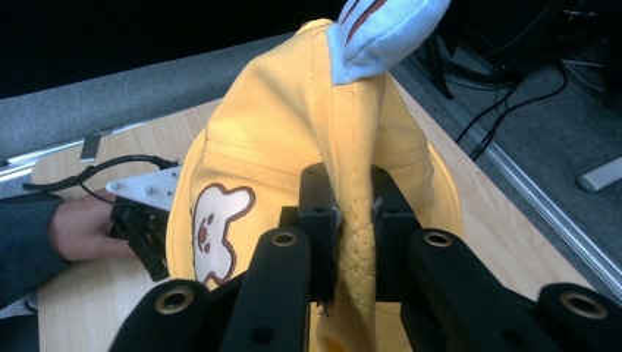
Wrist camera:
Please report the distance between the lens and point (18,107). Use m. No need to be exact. 1.35m
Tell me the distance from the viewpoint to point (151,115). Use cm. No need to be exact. 135cm
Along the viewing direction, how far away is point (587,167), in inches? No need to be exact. 49in
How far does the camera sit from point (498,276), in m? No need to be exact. 0.40m
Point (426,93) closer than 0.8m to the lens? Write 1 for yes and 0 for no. 0
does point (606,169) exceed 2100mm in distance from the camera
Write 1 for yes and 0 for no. 0
